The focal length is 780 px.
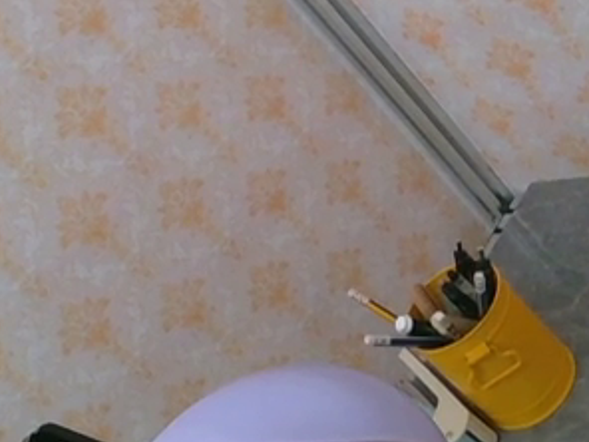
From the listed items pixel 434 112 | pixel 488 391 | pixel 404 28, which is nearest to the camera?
pixel 488 391

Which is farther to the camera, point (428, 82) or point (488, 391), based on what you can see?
point (428, 82)

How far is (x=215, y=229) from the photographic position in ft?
2.503

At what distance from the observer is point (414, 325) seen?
608 mm

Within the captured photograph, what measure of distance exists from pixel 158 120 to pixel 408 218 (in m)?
0.310

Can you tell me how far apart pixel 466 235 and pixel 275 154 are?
0.272m

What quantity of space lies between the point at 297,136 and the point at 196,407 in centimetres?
71.2

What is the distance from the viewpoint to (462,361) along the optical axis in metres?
0.592

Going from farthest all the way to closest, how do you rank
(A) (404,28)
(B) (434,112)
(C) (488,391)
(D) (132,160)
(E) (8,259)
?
(B) (434,112) → (A) (404,28) → (D) (132,160) → (E) (8,259) → (C) (488,391)

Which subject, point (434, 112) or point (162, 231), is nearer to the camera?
point (162, 231)

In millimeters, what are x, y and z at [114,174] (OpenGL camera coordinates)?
(-164, 42, -714)

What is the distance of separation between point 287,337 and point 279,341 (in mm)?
10

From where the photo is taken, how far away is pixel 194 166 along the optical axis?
0.753 metres

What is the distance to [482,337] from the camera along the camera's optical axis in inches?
22.89

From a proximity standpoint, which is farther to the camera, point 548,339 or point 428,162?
point 428,162

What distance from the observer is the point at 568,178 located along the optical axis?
2.728 ft

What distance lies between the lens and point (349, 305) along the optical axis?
838 mm

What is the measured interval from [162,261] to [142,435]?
6.36 inches

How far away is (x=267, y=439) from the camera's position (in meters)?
0.098

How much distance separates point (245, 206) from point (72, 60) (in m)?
0.212

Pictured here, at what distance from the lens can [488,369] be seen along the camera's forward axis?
0.593 m

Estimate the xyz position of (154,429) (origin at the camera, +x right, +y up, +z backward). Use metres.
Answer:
(-0.131, -0.195, -0.723)

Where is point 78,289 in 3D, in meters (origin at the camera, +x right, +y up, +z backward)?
(-0.192, -0.062, -0.694)
